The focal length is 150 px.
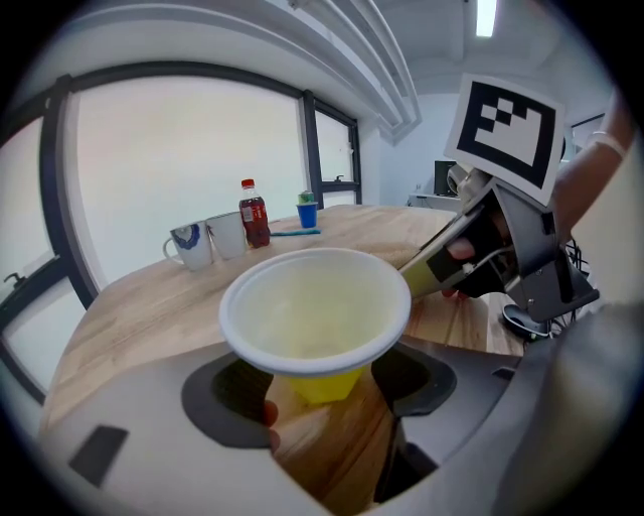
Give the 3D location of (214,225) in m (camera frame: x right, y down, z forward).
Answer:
(-0.211, -0.069, 0.265)

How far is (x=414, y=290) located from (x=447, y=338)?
1.99 inches

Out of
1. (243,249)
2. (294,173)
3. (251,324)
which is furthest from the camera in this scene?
(294,173)

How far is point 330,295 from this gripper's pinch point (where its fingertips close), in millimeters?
40

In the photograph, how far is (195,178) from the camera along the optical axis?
0.629 meters

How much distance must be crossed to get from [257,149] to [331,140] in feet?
3.023

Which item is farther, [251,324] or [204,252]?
[204,252]

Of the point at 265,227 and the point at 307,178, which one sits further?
the point at 307,178

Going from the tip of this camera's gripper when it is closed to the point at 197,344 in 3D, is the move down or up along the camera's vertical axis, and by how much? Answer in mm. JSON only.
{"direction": "down", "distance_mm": 29}

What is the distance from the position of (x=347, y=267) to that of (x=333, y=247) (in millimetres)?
230

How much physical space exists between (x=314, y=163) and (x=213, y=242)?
1225 mm

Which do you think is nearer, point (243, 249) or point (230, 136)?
point (243, 249)

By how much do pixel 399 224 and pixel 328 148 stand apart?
140.8 centimetres

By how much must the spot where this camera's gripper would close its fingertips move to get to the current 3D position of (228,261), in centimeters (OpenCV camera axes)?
(-20.3, -5.0, 18.6)

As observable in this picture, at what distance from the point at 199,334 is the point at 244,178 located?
3.314 ft

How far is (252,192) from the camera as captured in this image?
31.6 cm

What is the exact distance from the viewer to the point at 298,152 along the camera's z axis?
1.130m

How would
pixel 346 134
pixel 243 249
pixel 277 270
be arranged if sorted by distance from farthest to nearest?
1. pixel 346 134
2. pixel 243 249
3. pixel 277 270

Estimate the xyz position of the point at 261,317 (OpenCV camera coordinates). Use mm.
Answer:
(-29, 28, 69)

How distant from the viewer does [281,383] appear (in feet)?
0.295

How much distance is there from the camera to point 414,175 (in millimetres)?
2122

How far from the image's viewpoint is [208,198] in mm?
714

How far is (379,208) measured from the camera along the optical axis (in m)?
0.819

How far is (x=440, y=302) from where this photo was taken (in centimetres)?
13.4

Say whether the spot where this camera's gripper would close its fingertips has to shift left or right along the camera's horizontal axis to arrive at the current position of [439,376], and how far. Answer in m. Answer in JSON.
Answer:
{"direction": "right", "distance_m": 0.035}

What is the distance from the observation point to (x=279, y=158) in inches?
39.86

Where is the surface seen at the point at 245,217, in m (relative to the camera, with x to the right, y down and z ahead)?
(-0.169, -0.096, 0.314)
